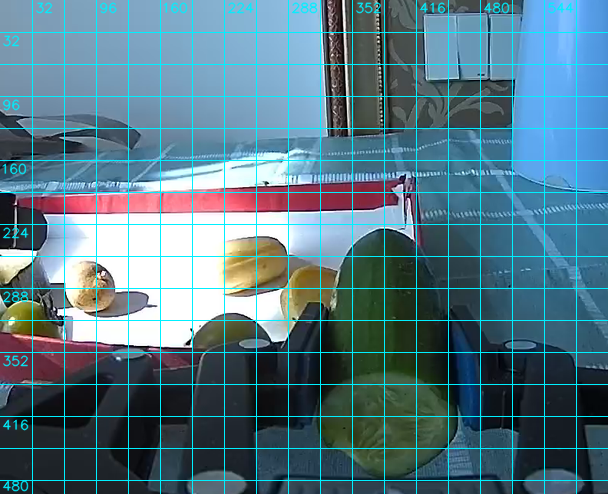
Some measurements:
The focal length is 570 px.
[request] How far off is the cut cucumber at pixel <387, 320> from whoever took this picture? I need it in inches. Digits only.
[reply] 4.8
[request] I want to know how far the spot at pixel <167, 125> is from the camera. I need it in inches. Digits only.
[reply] 32.8
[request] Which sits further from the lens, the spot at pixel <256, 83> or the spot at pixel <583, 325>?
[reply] spot at pixel <256, 83>
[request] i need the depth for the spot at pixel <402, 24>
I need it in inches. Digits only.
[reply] 27.9
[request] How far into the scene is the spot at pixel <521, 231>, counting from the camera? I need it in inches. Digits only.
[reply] 15.3
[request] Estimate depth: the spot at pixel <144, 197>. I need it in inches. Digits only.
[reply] 16.4
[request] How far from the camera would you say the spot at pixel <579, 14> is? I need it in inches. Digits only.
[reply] 16.3
